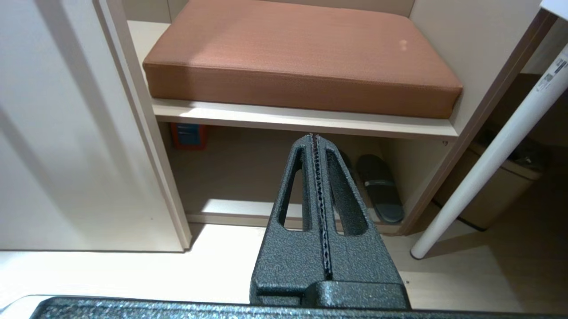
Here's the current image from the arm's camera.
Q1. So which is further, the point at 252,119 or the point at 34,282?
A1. point at 34,282

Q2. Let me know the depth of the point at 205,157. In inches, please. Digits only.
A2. 40

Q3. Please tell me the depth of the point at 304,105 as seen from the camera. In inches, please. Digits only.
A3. 26

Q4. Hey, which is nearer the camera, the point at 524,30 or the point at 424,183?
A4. point at 524,30

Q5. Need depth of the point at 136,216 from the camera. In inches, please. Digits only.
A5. 28

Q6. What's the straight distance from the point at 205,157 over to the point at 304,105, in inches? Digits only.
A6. 20

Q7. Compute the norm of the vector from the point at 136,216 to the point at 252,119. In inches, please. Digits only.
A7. 15

